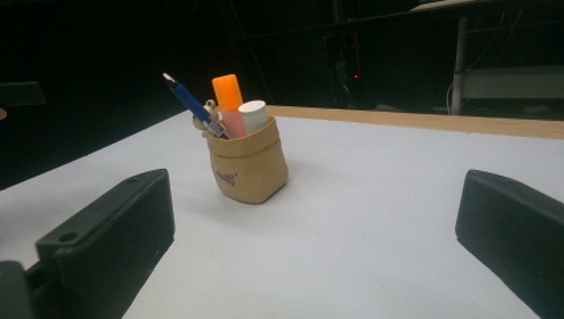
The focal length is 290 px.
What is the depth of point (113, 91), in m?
0.987
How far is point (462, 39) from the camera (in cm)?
135.8
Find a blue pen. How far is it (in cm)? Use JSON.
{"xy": [193, 105], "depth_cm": 27.1}
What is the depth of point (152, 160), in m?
0.474
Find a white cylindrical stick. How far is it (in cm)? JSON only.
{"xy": [250, 116], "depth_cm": 27.3}
